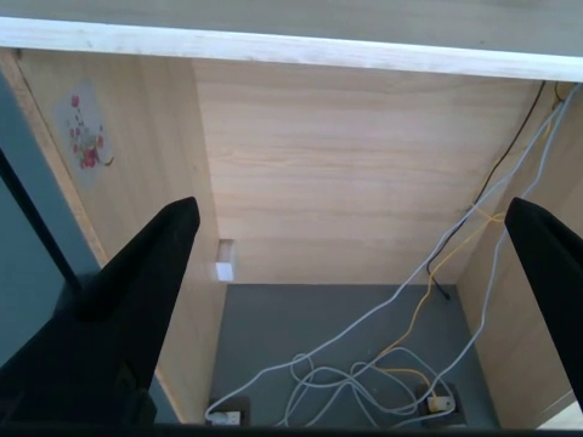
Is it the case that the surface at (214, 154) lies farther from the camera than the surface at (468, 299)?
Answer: no
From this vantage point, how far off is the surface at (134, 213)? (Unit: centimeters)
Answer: Approximately 50.6 cm.
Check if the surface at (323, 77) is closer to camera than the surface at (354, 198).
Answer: yes
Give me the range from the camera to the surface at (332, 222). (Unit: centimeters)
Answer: Depth: 105.6 cm.
